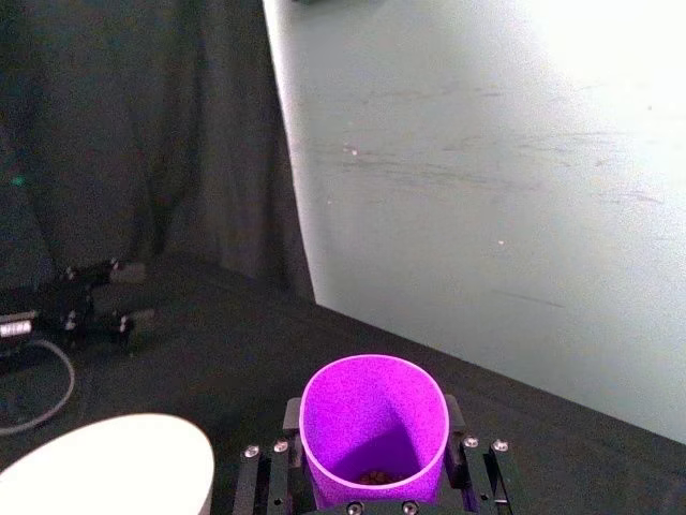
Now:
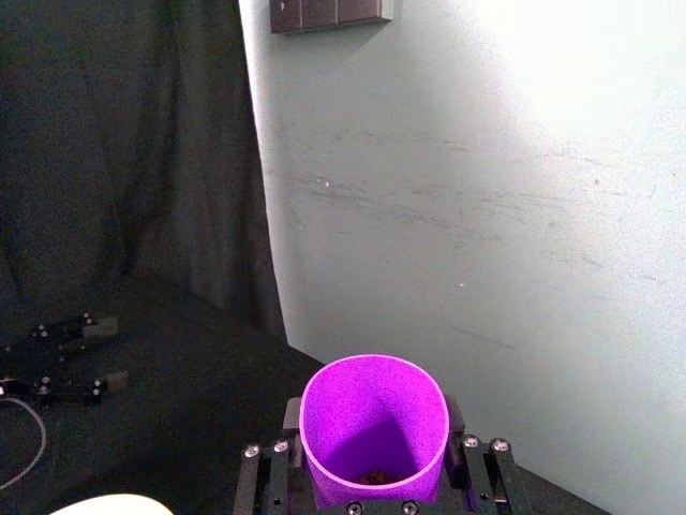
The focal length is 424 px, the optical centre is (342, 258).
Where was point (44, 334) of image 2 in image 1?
[70, 276]
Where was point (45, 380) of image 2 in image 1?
[71, 315]
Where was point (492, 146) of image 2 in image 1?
[528, 86]
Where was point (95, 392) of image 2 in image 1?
[122, 328]
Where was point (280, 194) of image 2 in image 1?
[307, 170]
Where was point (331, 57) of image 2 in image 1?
[353, 19]
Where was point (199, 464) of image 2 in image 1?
[229, 409]
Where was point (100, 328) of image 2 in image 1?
[126, 275]
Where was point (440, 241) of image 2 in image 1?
[475, 198]
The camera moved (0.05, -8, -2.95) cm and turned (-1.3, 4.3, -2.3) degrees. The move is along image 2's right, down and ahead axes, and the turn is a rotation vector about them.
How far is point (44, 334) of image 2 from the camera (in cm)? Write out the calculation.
In image 1: (70, 276)
Lens distortion: small
With the camera's turn undone = (70, 276) rotated by (1.3, -4.3, 2.3) degrees = (23, 255)
Parallax in y = 255 − 334 = -79 px
Pixels from centre = 255 − 258 = -3 px
Depth = (focal length × move down − pixels from centre × move ahead) / parallax = (424 × (-8) − (-3) × (-2.95)) / (-79) = (-3392 − 8.85) / (-79) = -3400.85 / (-79) = 43.0 cm
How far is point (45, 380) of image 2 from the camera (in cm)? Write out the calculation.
In image 1: (71, 315)
Lens distortion: small
With the camera's turn undone = (71, 315) rotated by (1.3, -4.3, 2.3) degrees = (23, 296)
Parallax in y = 296 − 380 = -84 px
Pixels from centre = 296 − 258 = 38 px
Depth = (focal length × move down − pixels from centre × move ahead) / parallax = (424 × (-8) − 38 × (-2.95)) / (-84) = (-3392 − (-112.1)) / (-84) = -3279.9 / (-84) = 39.0 cm
